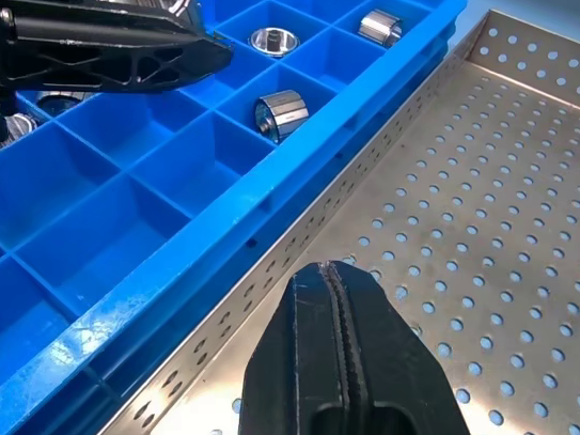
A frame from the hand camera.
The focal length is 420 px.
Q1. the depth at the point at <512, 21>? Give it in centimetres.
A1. 34.7

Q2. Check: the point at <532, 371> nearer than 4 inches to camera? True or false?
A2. false

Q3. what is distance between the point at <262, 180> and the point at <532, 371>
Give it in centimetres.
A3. 16.4

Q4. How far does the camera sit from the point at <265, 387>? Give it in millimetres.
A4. 62

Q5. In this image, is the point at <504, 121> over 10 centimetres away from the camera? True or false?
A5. true

